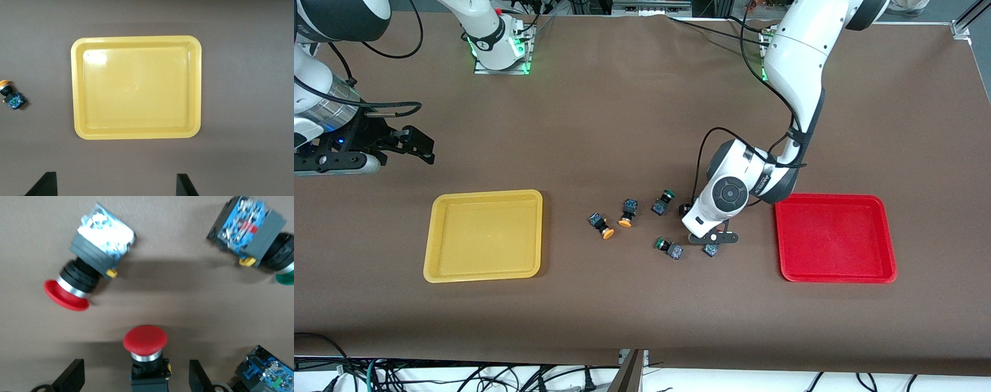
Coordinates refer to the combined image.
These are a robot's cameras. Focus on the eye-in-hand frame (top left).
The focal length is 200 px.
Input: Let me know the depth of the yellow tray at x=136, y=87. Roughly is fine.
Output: 555 mm.
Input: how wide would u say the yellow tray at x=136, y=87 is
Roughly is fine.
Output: 339 mm.
